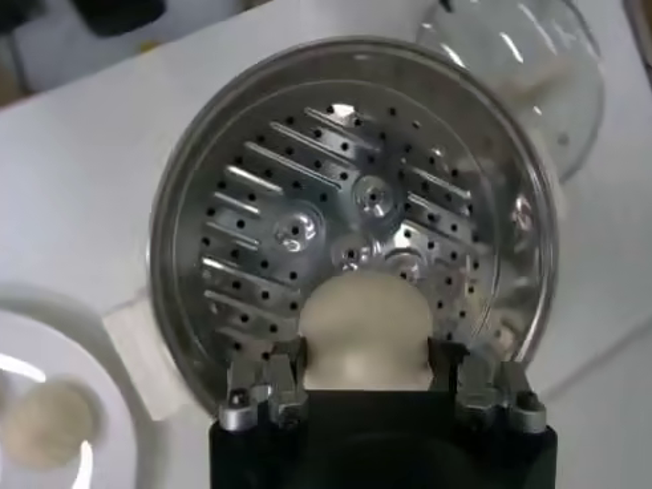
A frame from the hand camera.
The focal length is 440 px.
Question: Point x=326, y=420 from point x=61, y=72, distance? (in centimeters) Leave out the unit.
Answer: 98.5

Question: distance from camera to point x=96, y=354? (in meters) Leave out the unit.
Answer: 0.458

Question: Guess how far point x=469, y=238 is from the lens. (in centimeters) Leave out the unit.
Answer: 38.5

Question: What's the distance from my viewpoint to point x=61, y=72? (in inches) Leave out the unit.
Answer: 34.7

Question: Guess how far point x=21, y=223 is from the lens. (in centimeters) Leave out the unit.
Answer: 44.5

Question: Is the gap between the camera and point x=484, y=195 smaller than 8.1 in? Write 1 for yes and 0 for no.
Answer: 0

